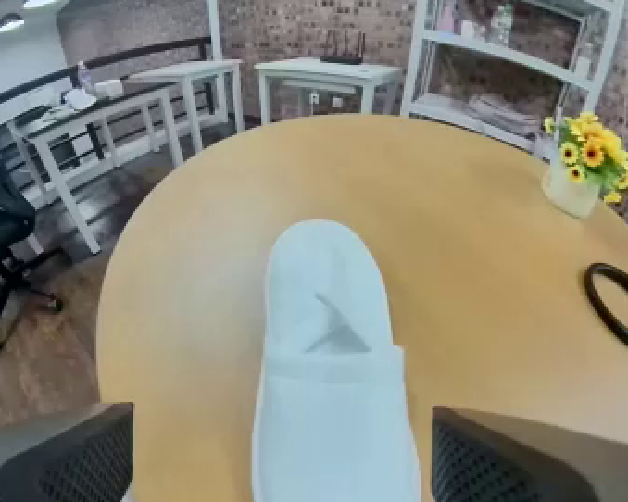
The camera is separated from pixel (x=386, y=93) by 1.96m.
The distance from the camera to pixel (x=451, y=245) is 0.35m.
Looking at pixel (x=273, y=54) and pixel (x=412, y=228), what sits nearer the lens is pixel (x=412, y=228).
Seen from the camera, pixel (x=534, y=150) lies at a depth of 1.35m.
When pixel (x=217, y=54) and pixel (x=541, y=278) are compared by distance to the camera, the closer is pixel (x=541, y=278).
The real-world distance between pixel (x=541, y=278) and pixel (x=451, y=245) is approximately 0.13m.
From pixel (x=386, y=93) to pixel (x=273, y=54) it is 1.39m.
